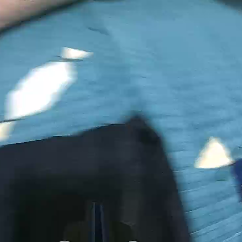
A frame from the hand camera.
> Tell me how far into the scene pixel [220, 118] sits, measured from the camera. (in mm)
Roughly 197 mm.
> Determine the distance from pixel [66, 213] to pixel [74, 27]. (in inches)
Around 10.1 in.
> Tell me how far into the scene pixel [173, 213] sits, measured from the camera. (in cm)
Roughly 14.1 cm.
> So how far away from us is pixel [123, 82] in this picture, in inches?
It's 8.9 in away.
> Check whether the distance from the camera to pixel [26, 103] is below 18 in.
Yes
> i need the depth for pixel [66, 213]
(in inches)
Depth: 5.5 in.
